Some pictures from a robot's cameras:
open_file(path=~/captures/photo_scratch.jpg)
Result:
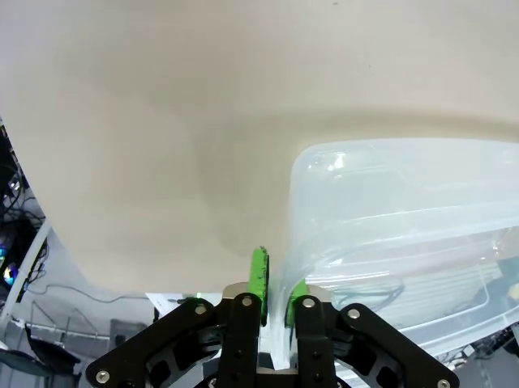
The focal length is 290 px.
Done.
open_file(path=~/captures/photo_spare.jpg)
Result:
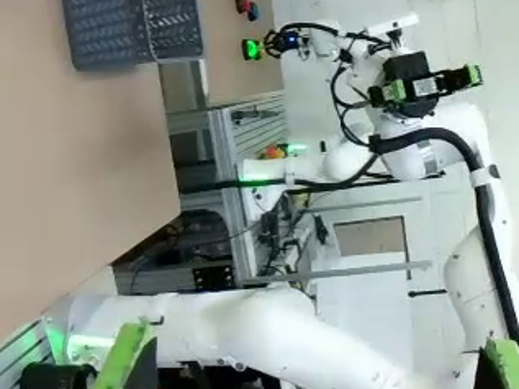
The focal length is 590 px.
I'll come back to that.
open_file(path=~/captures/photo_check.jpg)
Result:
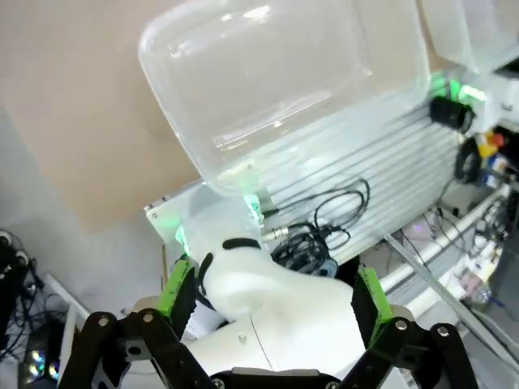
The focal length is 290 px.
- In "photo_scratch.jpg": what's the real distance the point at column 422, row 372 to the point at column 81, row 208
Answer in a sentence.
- Between the point at column 422, row 372 and the point at column 81, row 208, the distance is 0.248 metres.
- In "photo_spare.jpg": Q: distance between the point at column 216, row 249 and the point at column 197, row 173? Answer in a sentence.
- The distance from the point at column 216, row 249 to the point at column 197, row 173 is 0.307 metres.
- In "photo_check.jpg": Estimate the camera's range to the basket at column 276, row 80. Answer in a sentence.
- From where the picture was taken, the basket at column 276, row 80 is about 0.382 metres away.
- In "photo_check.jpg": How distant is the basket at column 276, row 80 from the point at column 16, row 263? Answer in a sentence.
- The basket at column 276, row 80 lies at a distance from the point at column 16, row 263 of about 1.556 metres.
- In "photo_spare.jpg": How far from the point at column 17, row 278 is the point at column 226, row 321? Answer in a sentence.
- A string stretched from the point at column 226, row 321 to the point at column 17, row 278 would measure 0.360 metres.
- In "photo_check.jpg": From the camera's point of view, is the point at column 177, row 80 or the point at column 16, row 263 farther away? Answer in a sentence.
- Of the point at column 16, row 263 and the point at column 177, row 80, the camera is farther from the point at column 16, row 263.
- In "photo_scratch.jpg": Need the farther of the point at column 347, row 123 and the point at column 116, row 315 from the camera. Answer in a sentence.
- Of the point at column 347, row 123 and the point at column 116, row 315, the one sitting further away is the point at column 116, row 315.
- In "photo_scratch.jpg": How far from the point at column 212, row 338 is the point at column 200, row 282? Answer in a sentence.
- The straight-line distance between the point at column 200, row 282 and the point at column 212, row 338 is 0.190 metres.
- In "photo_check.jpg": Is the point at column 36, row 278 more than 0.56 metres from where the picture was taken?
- yep
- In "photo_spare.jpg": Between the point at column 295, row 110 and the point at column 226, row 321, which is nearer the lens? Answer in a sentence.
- Of the point at column 226, row 321 and the point at column 295, row 110, the shallower in depth is the point at column 226, row 321.
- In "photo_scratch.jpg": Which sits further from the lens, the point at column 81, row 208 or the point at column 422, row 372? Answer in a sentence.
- As for the point at column 422, row 372 and the point at column 81, row 208, the farther away is the point at column 81, row 208.
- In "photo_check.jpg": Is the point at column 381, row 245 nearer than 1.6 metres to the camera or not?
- yep
